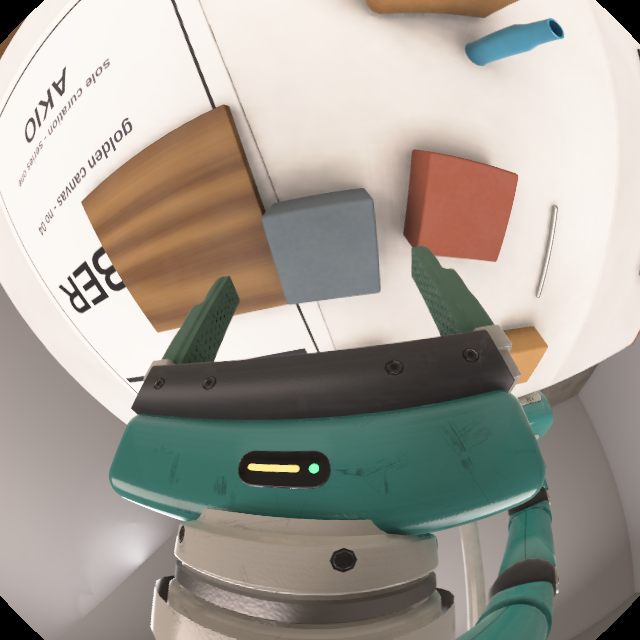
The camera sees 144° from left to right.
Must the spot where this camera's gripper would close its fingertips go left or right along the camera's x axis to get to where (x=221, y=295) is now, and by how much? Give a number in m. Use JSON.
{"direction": "left", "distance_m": 0.056}

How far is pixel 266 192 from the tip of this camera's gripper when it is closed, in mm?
126

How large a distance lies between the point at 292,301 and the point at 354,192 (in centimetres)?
11.5

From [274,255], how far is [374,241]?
84 millimetres

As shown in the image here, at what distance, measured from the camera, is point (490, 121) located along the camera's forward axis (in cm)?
15.3

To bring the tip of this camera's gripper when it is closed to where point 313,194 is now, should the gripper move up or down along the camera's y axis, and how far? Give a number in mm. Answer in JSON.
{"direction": "up", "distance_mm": 90}

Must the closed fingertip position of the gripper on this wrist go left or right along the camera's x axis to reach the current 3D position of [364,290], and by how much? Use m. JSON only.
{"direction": "right", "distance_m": 0.041}

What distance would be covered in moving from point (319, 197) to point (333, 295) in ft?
0.295

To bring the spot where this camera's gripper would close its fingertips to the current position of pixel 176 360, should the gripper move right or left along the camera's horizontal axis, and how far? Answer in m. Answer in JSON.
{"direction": "left", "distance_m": 0.062}

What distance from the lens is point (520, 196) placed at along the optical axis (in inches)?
7.74

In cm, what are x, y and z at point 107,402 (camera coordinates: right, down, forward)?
(-68.8, 26.7, 59.1)

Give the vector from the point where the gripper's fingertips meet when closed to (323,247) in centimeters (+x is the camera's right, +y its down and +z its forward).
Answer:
(0.3, -3.2, 5.3)

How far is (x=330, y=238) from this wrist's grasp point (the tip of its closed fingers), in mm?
62

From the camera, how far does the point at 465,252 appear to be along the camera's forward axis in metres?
0.199

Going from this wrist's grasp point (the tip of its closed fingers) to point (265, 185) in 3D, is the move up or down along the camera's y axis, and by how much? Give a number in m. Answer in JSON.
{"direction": "up", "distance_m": 0.099}

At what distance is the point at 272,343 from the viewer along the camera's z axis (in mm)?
346

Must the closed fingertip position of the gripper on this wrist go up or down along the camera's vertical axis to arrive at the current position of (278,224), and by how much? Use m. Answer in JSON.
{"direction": "up", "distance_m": 0.048}

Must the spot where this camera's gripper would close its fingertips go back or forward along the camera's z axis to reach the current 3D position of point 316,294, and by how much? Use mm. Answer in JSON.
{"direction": "forward", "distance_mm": 83}

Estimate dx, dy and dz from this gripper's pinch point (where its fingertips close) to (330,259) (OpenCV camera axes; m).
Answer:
(0.009, -0.023, 0.060)

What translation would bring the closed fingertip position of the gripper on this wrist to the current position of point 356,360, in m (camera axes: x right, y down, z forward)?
(0.009, 0.038, -0.086)
